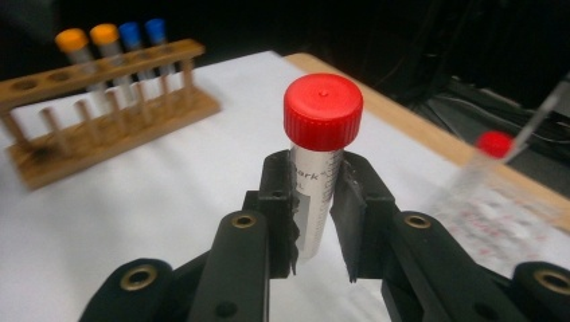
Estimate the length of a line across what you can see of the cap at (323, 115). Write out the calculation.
True size ≈ 1.8 cm
Edges: (323, 74), (323, 150)
Apparent size = 150 - 74 = 76 px
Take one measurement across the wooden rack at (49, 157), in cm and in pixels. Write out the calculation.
True size ≈ 10.6 cm
Edges: (96, 61), (119, 153)
Apparent size = √((119 - 96)² + (153 - 61)²) = 95 px
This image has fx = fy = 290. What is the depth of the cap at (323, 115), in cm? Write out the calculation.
Distance = focal length × true size / apparent size = 290 × 1.8 / 76 = 6.9 cm
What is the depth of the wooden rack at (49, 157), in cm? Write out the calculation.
Distance = focal length × true size / apparent size = 290 × 10.6 / 95 = 32.4 cm
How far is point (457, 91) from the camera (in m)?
1.860
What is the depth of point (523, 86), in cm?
173.5
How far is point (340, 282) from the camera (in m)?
0.256
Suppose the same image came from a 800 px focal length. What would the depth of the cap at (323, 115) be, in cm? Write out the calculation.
Distance = focal length × true size / apparent size = 800 × 1.8 / 76 = 18.9 cm
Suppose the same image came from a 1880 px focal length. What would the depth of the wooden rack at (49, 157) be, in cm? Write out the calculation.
Distance = focal length × true size / apparent size = 1880 × 10.6 / 95 = 209.8 cm
